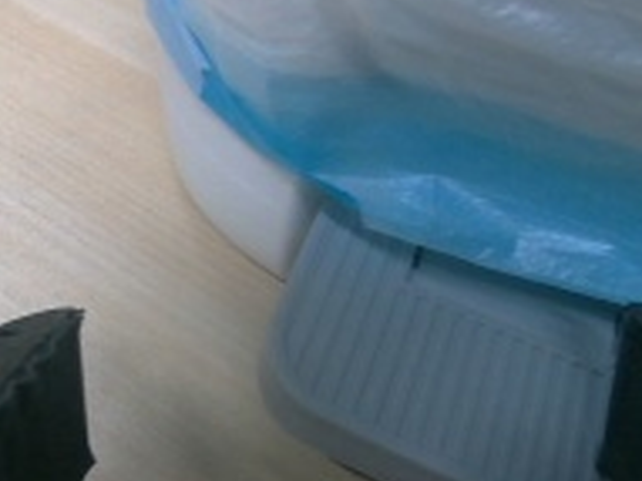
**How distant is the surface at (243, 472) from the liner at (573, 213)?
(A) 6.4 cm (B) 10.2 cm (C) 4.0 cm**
A

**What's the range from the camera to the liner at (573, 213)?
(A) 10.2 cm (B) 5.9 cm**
A

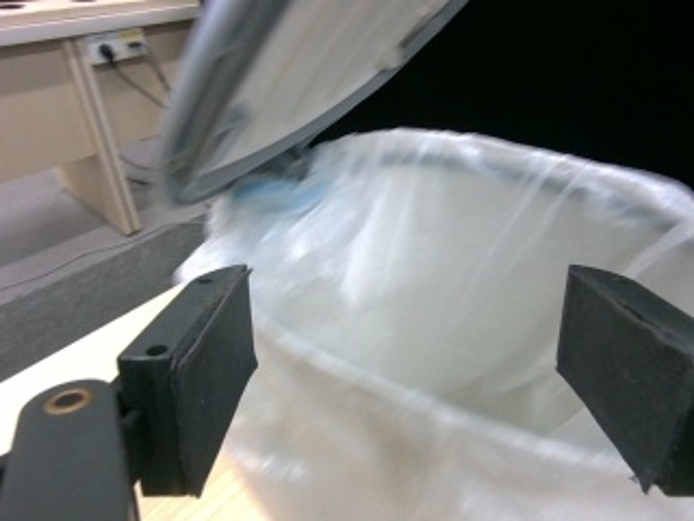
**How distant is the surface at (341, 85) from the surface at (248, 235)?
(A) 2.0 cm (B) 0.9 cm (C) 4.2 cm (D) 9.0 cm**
D

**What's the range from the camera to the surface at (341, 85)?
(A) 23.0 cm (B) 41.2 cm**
A

